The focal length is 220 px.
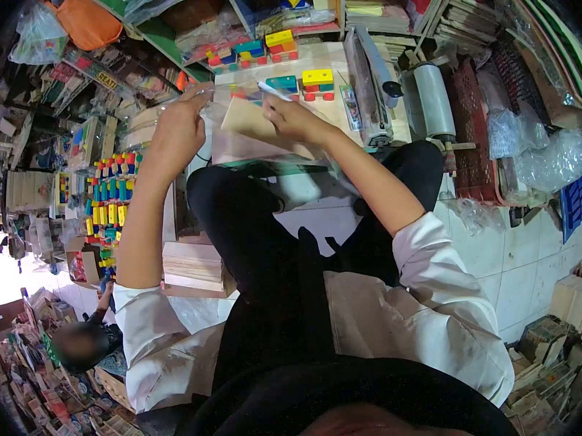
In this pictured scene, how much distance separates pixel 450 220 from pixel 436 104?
523 mm

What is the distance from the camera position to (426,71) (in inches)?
23.05

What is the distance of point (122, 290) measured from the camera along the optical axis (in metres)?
0.242

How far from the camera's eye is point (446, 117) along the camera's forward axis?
58.2 centimetres

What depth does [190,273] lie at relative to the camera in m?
0.840

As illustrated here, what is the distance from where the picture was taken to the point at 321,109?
0.592m

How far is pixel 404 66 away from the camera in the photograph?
0.654 metres

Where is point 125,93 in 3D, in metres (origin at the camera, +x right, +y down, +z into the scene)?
(-0.578, -0.441, 0.530)

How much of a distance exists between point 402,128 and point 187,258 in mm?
928

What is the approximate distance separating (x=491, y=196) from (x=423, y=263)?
2.082ft

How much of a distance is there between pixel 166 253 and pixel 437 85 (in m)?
1.314

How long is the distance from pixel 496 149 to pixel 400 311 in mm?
700

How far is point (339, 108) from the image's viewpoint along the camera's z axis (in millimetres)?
580

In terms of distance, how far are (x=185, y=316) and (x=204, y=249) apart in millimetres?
354

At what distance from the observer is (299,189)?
3.037ft

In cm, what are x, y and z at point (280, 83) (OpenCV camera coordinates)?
(-2.9, -36.3, 52.6)

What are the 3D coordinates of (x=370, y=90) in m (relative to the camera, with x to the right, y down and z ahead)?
(0.208, -0.337, 0.494)

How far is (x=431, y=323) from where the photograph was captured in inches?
6.33
